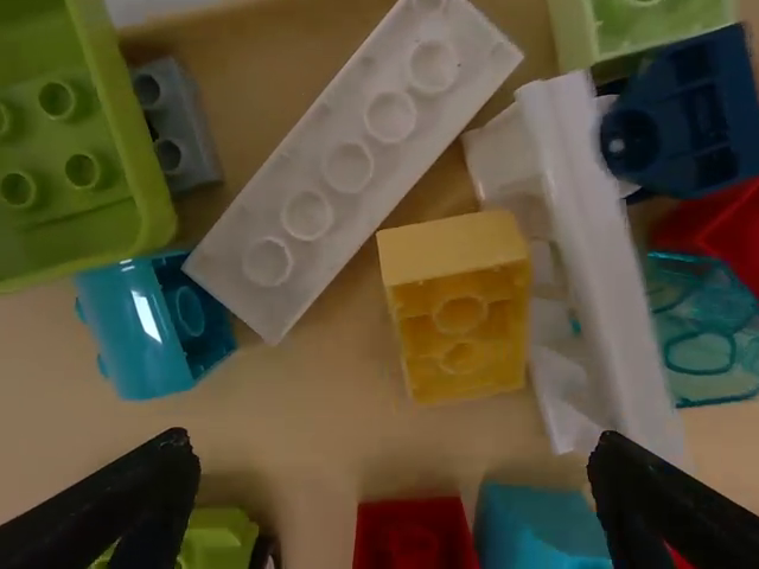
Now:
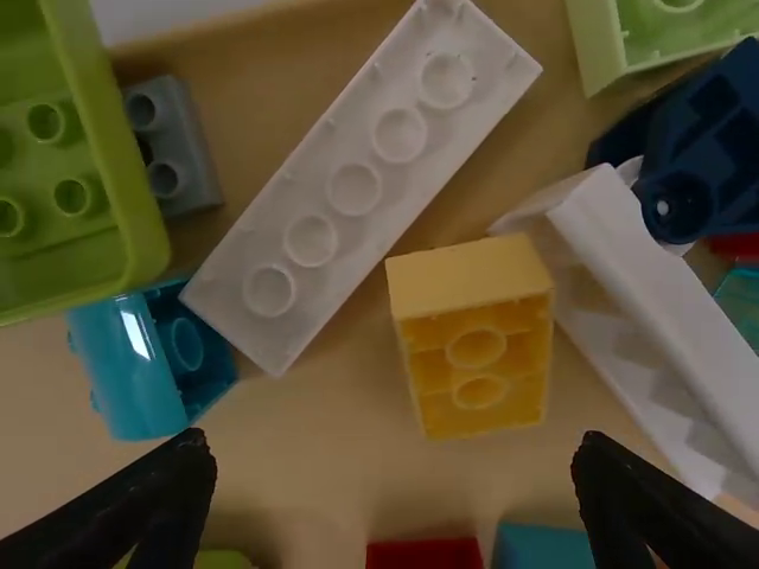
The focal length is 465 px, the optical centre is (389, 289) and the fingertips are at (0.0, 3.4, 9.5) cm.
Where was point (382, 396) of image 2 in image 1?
[372, 364]
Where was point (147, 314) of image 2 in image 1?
[154, 280]
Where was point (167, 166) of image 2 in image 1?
[172, 143]
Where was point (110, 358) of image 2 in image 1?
[116, 323]
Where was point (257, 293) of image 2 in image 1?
[256, 265]
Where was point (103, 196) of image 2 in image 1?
[112, 170]
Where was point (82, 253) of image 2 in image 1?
[90, 224]
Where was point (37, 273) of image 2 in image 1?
[47, 243]
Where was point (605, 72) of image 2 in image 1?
[580, 60]
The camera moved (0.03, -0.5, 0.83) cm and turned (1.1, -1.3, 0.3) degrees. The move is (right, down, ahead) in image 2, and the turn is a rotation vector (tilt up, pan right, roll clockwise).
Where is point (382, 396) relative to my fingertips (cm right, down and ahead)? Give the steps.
Match in image 1: (372, 364)
Lens distortion: small
Corrected for the turn = (372, 364) rotated by (-1.1, 1.3, -0.3) degrees = (383, 373)
Shift in y = 373 - 396 = -23 px
Pixels from centre = 373 - 289 = 84 px
Depth = (focal length · move down - pixels from centre · move ahead) / shift = (465 · (-0.5) - 84 · 0.83) / (-23) = (-232.5 - 69.72) / (-23) = -302.22 / (-23) = 13.1 cm
Right of the camera = (x - centre x) · depth / focal length = (382 - 389) · 13.1 / 465 = -0.2 cm
Down from the camera = (y - centre y) · depth / focal length = (396 - 289) · 13.1 / 465 = 3.0 cm
From the fingertips = (right, down, depth) - fingertips = (-0.2, 3.0, 13.1) - (0.0, 3.4, 9.5) = (-0.2, -0.4, 3.6) cm
Would closing now pinch that exact spot? no
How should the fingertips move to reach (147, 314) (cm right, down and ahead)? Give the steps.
Match in image 1: (154, 280)
Lens distortion: small
Corrected for the turn = (154, 280) rotated by (-1.1, 1.3, -0.3) degrees = (167, 290)
Shift in y = 290 - 314 = -24 px
Pixels from centre = 290 - 289 = 1 px
Depth = (focal length · move down - pixels from centre · move ahead) / shift = (465 · (-0.5) - 1 · 0.83) / (-24) = (-232.5 - 0.83) / (-24) = -233.33 / (-24) = 9.7 cm
Right of the camera = (x - centre x) · depth / focal length = (147 - 389) · 9.7 / 465 = -5.0 cm
Down from the camera = (y - centre y) · depth / focal length = (314 - 289) · 9.7 / 465 = 0.5 cm
From the fingertips = (right, down, depth) - fingertips = (-5.0, 0.5, 9.7) - (0.0, 3.4, 9.5) = (-5.0, -2.9, 0.2) cm
Would closing now pinch that exact spot? no
